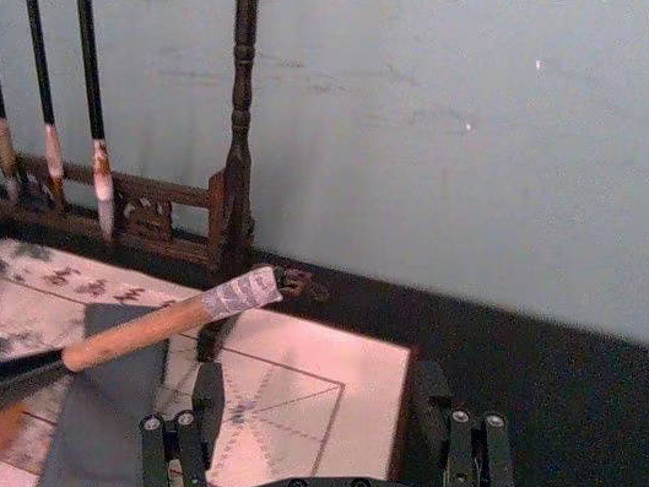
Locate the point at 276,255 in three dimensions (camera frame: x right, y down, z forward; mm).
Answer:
(-48, 12, 478)

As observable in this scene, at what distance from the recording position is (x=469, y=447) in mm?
133

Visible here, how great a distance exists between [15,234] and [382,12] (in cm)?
38.6

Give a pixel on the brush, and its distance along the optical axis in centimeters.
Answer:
(142, 328), 21.2 centimeters

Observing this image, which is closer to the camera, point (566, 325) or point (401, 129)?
point (401, 129)

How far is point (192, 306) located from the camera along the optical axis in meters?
0.204

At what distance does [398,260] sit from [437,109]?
14.1 centimetres

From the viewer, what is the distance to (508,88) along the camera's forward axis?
1.174ft

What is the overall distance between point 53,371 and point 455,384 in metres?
0.259

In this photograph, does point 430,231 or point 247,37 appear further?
point 430,231

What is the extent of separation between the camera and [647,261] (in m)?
0.390

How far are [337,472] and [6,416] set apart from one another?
18.9 cm

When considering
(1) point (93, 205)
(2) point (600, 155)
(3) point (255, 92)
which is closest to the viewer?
(2) point (600, 155)

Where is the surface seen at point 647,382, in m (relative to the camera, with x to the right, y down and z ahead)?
(0.238, 0.102, 0.372)

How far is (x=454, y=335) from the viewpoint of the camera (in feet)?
1.304

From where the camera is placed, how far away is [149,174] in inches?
18.91

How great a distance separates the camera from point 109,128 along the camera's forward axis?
0.465 metres

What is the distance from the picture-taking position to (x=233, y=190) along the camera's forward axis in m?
0.321
